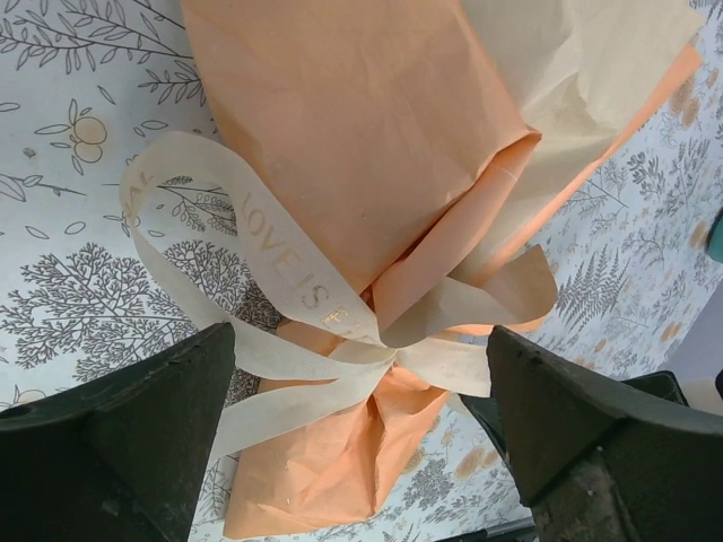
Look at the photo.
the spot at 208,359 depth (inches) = 4.9
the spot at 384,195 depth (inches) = 6.0
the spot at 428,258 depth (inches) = 6.0
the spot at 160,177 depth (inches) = 6.6
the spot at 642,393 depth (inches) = 3.4
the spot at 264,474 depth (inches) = 9.1
